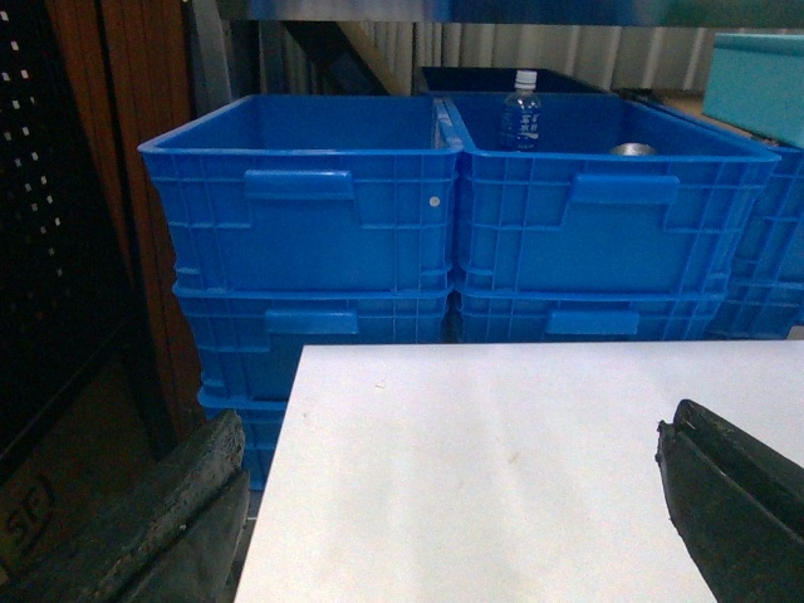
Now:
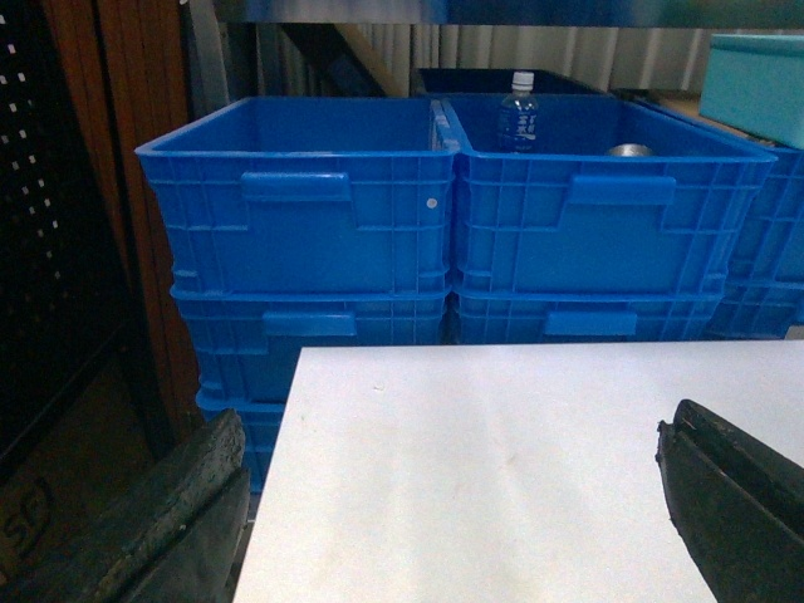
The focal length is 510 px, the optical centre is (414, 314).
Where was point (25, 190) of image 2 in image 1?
[28, 187]
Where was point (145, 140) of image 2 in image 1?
[147, 137]
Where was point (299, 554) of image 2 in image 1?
[301, 551]
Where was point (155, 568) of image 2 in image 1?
on the gripper
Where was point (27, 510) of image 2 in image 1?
[28, 507]
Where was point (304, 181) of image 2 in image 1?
[307, 179]
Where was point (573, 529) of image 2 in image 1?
[575, 528]
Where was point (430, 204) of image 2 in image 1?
[432, 202]
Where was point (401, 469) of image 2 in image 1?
[403, 467]
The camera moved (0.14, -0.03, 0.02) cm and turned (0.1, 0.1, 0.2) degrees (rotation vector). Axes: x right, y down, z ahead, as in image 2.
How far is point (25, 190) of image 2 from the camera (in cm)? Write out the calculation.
Same point in image 1: (28, 187)
Lens distortion: small
Corrected for the turn = (28, 187) rotated by (-0.1, -0.1, -0.2) degrees = (26, 189)
Parallax in x = 26 - 25 = 1 px, too small to triangulate
Estimated depth ≈ 76.0 cm
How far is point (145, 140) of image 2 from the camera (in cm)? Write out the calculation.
Same point in image 1: (147, 137)
Lens distortion: small
Corrected for the turn = (147, 137) rotated by (-0.1, -0.1, -0.2) degrees = (145, 139)
Parallax in y = 139 - 140 = -1 px, too small to triangulate
Estimated depth ≈ 85.5 cm
